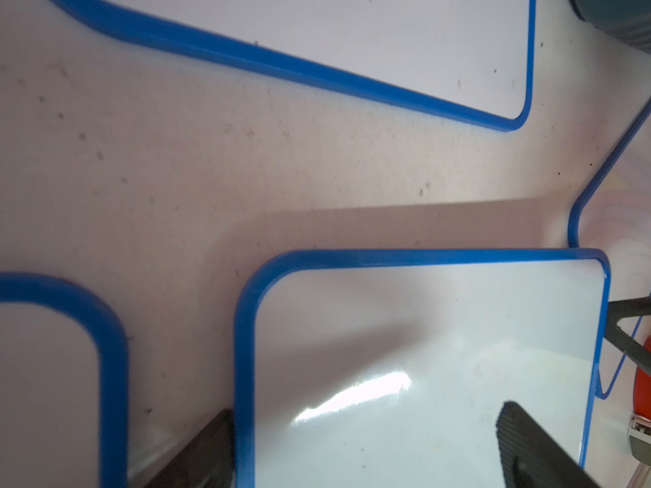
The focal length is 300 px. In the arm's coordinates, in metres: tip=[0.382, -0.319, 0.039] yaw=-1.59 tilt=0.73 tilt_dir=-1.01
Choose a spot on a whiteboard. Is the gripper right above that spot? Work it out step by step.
Whiteboard: pixel (384, 358)
Going straight down, the gripper lands at: (323, 396)
Offset right in the picture ~ 0.027 m
Offset up in the picture ~ 0.009 m
Picture right, in the arm's axes = (cos(yaw), sin(yaw)) = (cos(-1.59), sin(-1.59)) = (-0.019, -1.000)
Picture up, in the arm's axes = (-sin(yaw), cos(yaw)) = (1.000, -0.019)
Move = offset right * picture right + offset up * picture up = 0.027 * (-0.019, -1.000) + 0.009 * (1.000, -0.019) = (0.008, -0.027) m
Goal = tip + move = (0.382, -0.319) + (0.008, -0.027) = (0.390, -0.346) m
Distance to move = sqrt(0.008**2 + (-0.027)**2) = 0.028 m
Lined up (within 0.02 m)? 0.028 >= 0.02, so no
